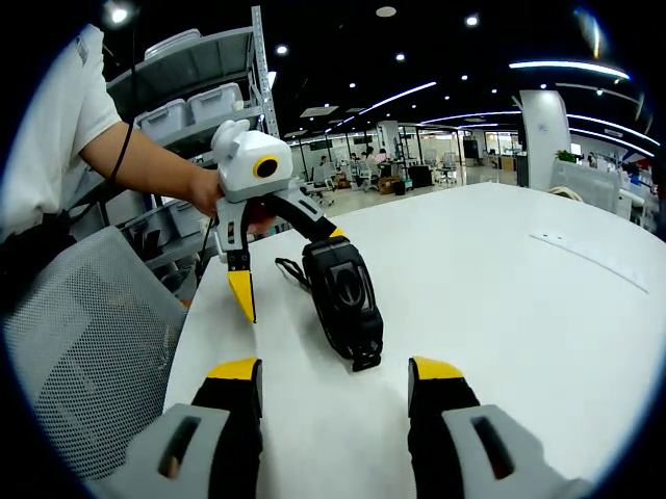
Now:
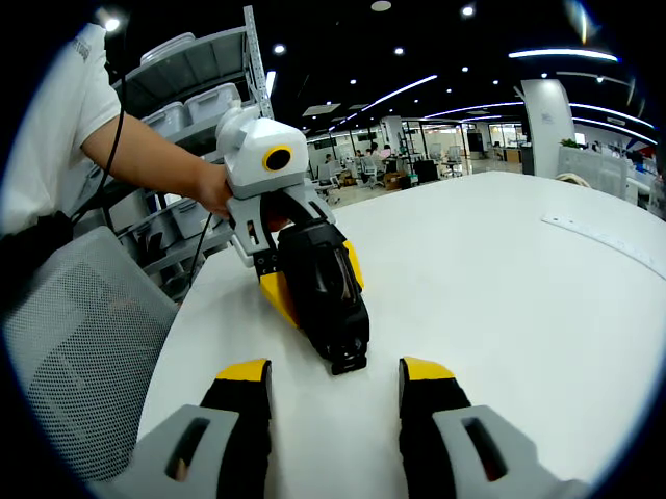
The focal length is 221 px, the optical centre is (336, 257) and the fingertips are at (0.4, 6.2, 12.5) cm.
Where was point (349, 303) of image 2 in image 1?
[367, 310]
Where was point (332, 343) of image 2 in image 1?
[351, 344]
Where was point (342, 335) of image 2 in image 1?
[361, 337]
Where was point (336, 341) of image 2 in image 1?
[354, 342]
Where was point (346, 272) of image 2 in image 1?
[366, 285]
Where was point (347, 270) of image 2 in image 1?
[367, 283]
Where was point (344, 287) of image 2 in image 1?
[365, 297]
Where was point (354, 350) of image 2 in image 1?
[370, 350]
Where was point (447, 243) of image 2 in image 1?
[444, 256]
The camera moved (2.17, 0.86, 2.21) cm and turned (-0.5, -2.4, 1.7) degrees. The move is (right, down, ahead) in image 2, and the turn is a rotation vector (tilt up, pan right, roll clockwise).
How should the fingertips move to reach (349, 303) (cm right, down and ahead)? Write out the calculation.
Same point in image 1: (367, 310)
Lens distortion: small
With the camera's turn undone = (367, 310) rotated by (0.5, 2.4, -1.7) degrees = (378, 307)
Disparity in x = 378 - 349 = 29 px
Pixels from centre = 378 - 336 = 42 px
Depth = (focal length * move right - pixels from centre * move ahead) / disparity = (221 * 2.17 - 42 * 2.21) / 29 = (479.57 - 92.82) / 29 = 386.75 / 29 = 13.3 cm
Right of the camera = (x - centre x) * depth / focal length = (349 - 336) * 13.3 / 221 = 0.8 cm
Down from the camera = (y - centre y) * depth / focal length = (303 - 257) * 13.3 / 221 = 2.8 cm
From the fingertips = (right, down, depth) - fingertips = (0.8, 2.8, 13.3) - (0.4, 6.2, 12.5) = (0.4, -3.4, 0.8) cm
Between the fingers? no
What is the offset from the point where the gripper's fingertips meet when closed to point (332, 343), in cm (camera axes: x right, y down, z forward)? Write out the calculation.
Same point in image 1: (351, 344)
Lens distortion: small
With the camera's turn undone = (351, 344) rotated by (0.5, 2.4, -1.7) degrees = (363, 341)
Disparity in x = 363 - 332 = 31 px
Pixels from centre = 363 - 336 = 27 px
Depth = (focal length * move right - pixels from centre * move ahead) / disparity = (221 * 2.17 - 27 * 2.21) / 31 = (479.57 - 59.67) / 31 = 419.9 / 31 = 13.5 cm
Right of the camera ~ -0.2 cm
Down from the camera ~ 5.6 cm
From the fingertips = (right, down, depth) - fingertips = (-0.2, 5.6, 13.5) - (0.4, 6.2, 12.5) = (-0.6, -0.6, 1.0) cm
Between the fingers? maybe
